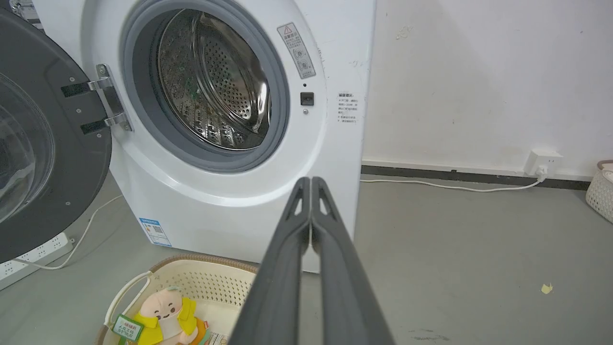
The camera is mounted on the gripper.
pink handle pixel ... pink handle not found
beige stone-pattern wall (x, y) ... beige stone-pattern wall not found
Distance (the spot at pixel (377, 82), the wall socket at pixel (541, 160)) (cm) ... 66.7
bare white wall position in the image ... (479, 72)
